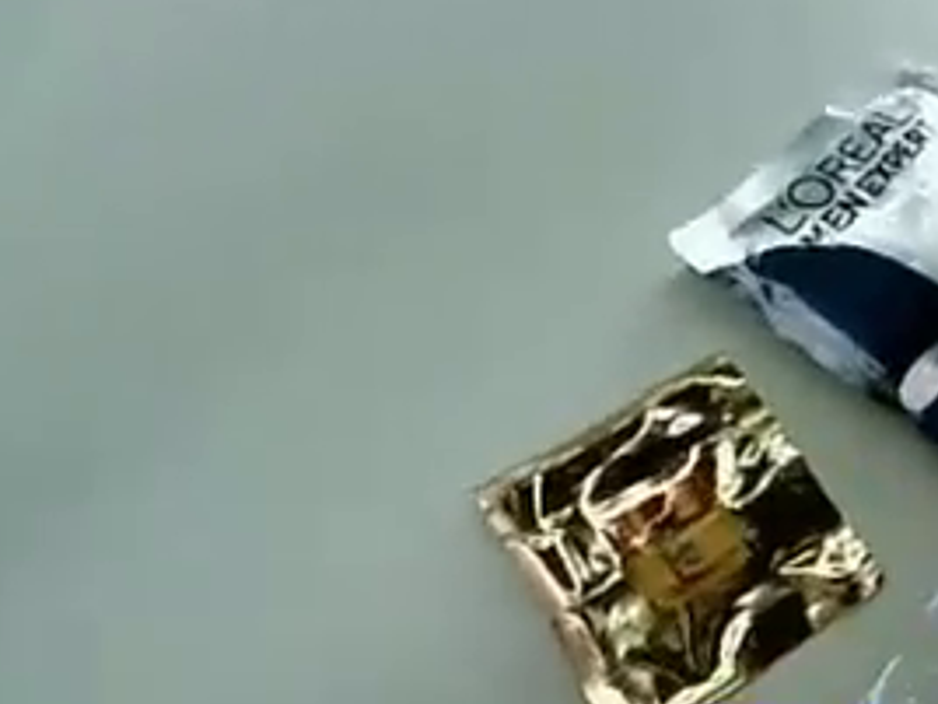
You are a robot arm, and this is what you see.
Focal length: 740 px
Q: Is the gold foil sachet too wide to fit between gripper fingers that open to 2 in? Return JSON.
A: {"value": true}
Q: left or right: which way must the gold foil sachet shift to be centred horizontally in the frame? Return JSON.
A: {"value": "left"}
